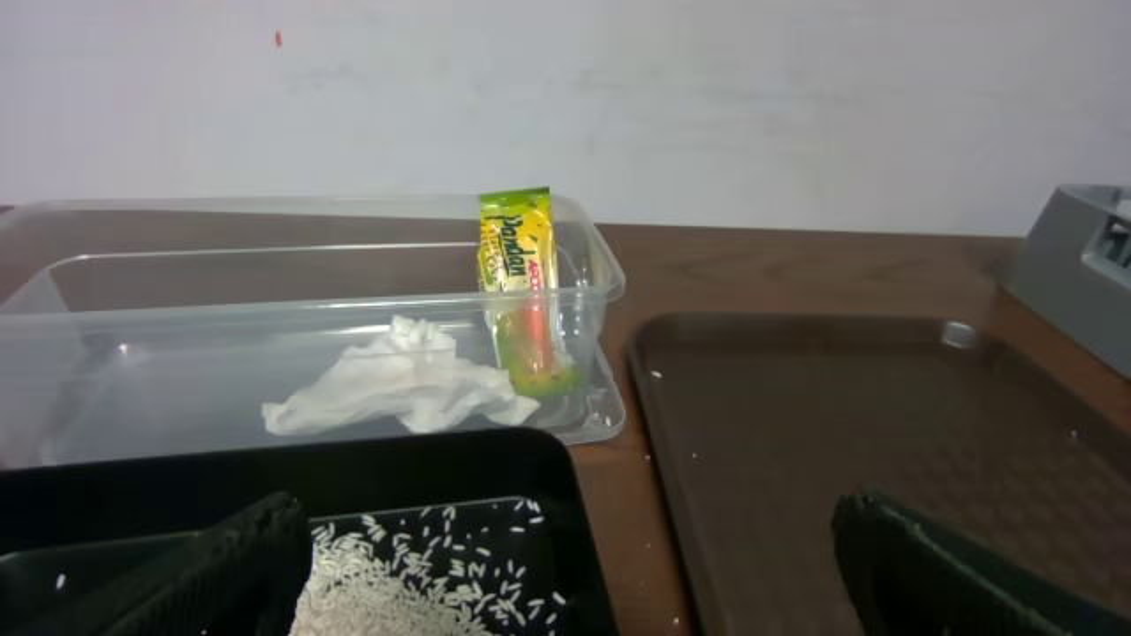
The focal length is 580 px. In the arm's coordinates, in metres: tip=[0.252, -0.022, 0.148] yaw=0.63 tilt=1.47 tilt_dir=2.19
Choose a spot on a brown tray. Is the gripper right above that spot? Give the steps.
Brown tray: at (806, 408)
Going straight down, the gripper lands: below the picture
Gap right in the picture ≈ 0.170 m
Gap up in the picture ≈ 0.224 m
Picture right, in the arm's axes = (cos(yaw), sin(yaw)) = (cos(0.63), sin(0.63)) = (0.808, 0.589)
Picture up, in the arm's axes = (-sin(yaw), cos(yaw)) = (-0.589, 0.808)
Move = gap right · picture right + gap up · picture up = 0.170 · (0.808, 0.589) + 0.224 · (-0.589, 0.808) = (0.005, 0.281) m
Target = tip + move = (0.252, -0.022) + (0.005, 0.281) = (0.257, 0.259) m
Length of the move = √(0.005² + 0.281²) = 0.281 m
Lined up (within 0.02 m)? 0.281 ≥ 0.02, so no
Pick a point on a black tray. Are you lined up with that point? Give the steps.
Black tray: at (96, 514)
Going straight down, the gripper lands: below the picture
Gap right in the picture ≈ -0.198 m
Gap up in the picture ≈ 0.106 m
Picture right, in the arm's axes = (cos(yaw), sin(yaw)) = (cos(0.63), sin(0.63)) = (0.808, 0.589)
Picture up, in the arm's axes = (-sin(yaw), cos(yaw)) = (-0.589, 0.808)
Move = gap right · picture right + gap up · picture up = -0.198 · (0.808, 0.589) + 0.106 · (-0.589, 0.808) = (-0.222, -0.031) m
Target = tip + move = (0.252, -0.022) + (-0.222, -0.031) = (0.030, -0.053) m
Length of the move = √((-0.222)² + (-0.031)²) = 0.224 m
Lined up (within 0.02 m)? 0.224 ≥ 0.02, so no
